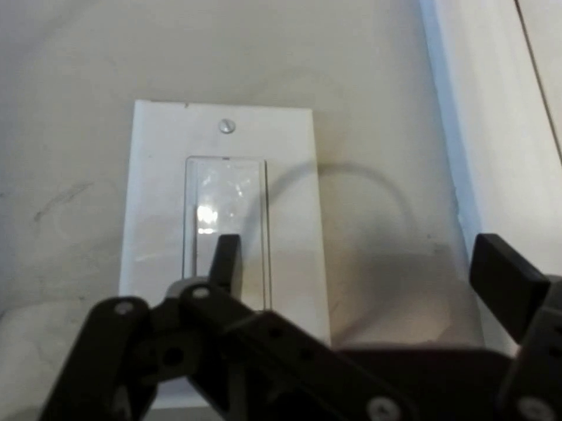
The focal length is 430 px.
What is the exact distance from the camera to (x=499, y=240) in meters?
0.152

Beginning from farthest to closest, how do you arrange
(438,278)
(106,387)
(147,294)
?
(438,278)
(147,294)
(106,387)

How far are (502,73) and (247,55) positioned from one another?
0.439ft

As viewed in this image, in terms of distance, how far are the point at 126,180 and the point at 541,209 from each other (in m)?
0.193

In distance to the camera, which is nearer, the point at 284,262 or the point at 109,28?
the point at 284,262

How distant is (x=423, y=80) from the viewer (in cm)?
22.8

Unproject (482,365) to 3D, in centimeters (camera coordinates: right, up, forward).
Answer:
(4.3, -3.3, 9.2)

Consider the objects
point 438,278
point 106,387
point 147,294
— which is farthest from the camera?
point 438,278

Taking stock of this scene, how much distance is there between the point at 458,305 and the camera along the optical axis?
0.626ft

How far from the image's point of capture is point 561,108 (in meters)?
0.247

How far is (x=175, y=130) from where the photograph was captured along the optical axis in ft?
0.619

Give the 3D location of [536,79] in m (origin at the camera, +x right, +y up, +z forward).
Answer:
(0.149, 0.077, 0.252)

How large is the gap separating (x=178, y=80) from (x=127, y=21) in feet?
0.126

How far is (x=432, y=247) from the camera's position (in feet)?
0.649

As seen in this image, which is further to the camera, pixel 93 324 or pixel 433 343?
pixel 433 343

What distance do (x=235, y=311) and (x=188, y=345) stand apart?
20mm

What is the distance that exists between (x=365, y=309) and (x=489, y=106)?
122 millimetres

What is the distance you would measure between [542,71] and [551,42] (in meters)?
0.025

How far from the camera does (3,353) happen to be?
6.04 inches

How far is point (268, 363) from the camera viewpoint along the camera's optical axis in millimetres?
84

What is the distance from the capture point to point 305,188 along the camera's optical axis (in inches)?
7.52

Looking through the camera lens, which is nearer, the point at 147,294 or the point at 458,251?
the point at 147,294

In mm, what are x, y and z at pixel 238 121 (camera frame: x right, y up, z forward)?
(-19, 40, 196)
